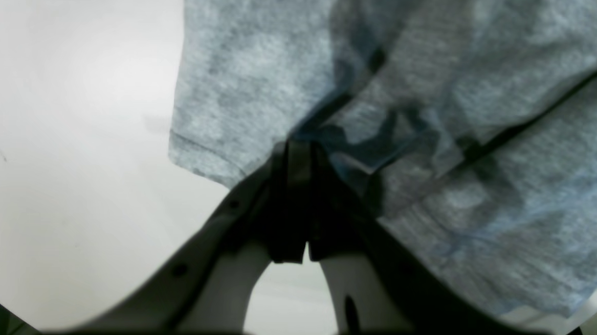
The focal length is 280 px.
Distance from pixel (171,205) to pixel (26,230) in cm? 20.7
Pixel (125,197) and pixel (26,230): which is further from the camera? pixel (26,230)
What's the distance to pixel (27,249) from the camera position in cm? 31.3
